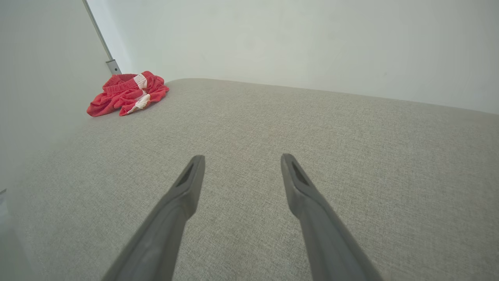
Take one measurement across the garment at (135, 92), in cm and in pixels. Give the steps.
Physical span ≈ 16.9 cm
Endpoints: (95, 97), (168, 89)
Apparent span = √((168 - 95)² + (97 - 89)²) = 73 px
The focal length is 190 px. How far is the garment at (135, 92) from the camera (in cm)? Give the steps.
Depth = focal length × physical span / apparent span = 190 × 16.9 / 73 = 44.0 cm
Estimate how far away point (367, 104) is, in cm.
30.0
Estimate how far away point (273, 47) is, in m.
0.556
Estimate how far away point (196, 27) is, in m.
0.662
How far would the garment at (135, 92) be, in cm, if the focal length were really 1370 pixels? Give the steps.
Depth = focal length × physical span / apparent span = 1370 × 16.9 / 73 = 317.2 cm
